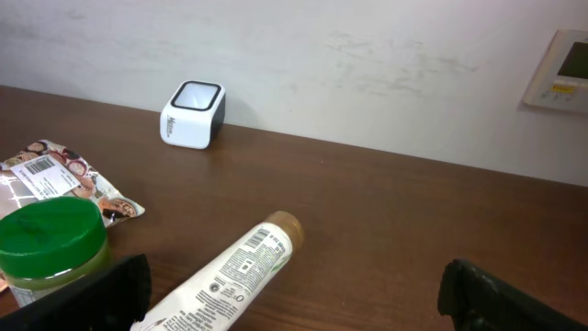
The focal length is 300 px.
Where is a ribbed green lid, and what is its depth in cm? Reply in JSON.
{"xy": [53, 231], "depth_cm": 21.7}
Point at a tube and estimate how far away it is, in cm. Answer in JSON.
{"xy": [205, 304], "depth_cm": 23.1}
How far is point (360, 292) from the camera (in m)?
0.30
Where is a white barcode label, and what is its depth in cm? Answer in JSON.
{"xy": [50, 180], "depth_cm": 33.7}
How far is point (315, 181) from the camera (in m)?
0.48
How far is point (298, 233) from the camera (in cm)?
31.2
